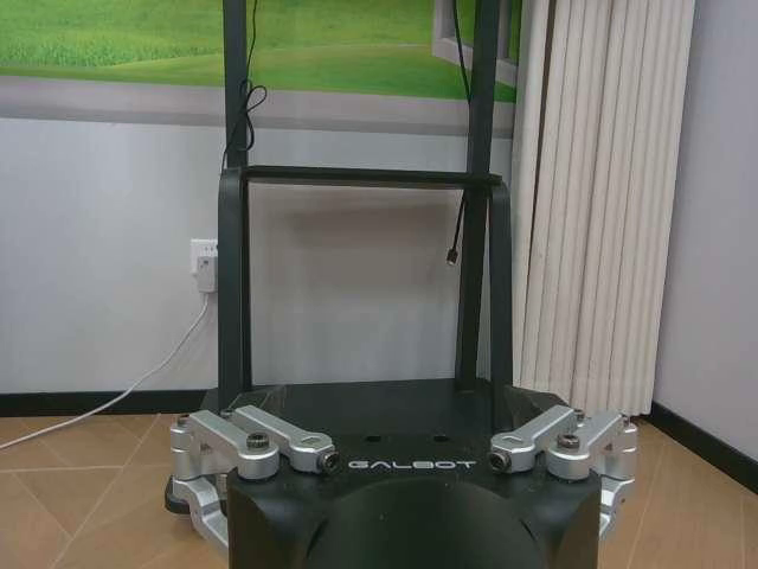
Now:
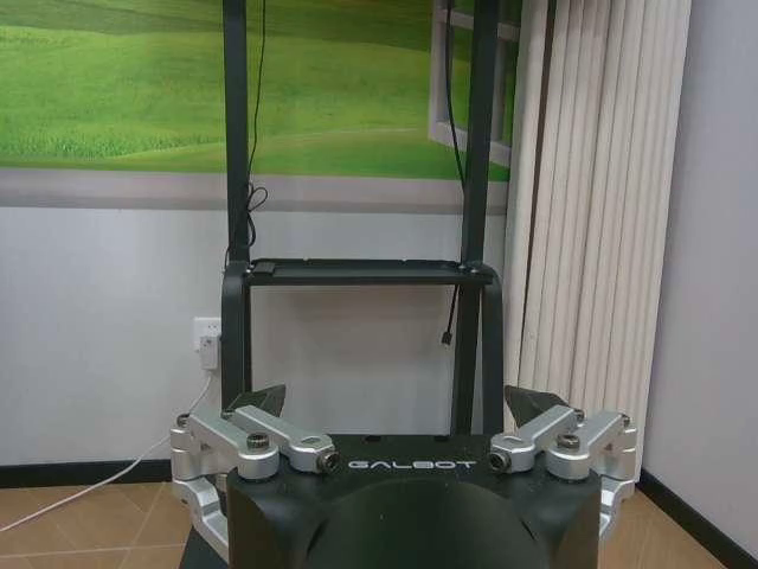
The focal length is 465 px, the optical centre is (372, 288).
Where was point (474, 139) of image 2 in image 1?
[480, 47]
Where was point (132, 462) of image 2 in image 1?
[124, 392]
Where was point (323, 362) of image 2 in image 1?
[324, 289]
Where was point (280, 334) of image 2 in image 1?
[279, 259]
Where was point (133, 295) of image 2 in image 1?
[127, 215]
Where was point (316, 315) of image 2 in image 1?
[317, 240]
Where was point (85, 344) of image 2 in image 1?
[78, 266]
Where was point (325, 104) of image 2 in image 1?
[326, 16]
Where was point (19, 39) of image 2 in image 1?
out of view
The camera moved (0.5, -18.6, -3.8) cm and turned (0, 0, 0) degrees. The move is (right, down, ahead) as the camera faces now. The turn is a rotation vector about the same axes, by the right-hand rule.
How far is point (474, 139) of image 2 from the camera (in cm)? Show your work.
In image 1: (480, 47)
Lens distortion: small
Corrected for the turn = (480, 47) rotated by (0, 0, 0) degrees = (480, 47)
Shift in y = 47 - 139 = -92 px
Pixels from centre = 47 - 288 = -241 px
Depth = (focal length * move down - pixels from centre * move ahead) / shift = (465 * (-18.6) - (-241) * (-3.8)) / (-92) = (-8649 - 915.8) / (-92) = -9564.8 / (-92) = 104.0 cm
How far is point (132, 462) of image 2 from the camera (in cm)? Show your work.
In image 1: (124, 392)
Lens distortion: small
Corrected for the turn = (124, 392) rotated by (0, 0, 0) degrees = (124, 392)
Shift in y = 392 - 462 = -70 px
Pixels from centre = 392 - 288 = 104 px
Depth = (focal length * move down - pixels from centre * move ahead) / shift = (465 * (-18.6) - 104 * (-3.8)) / (-70) = (-8649 - (-395.2)) / (-70) = -8253.8 / (-70) = 117.9 cm
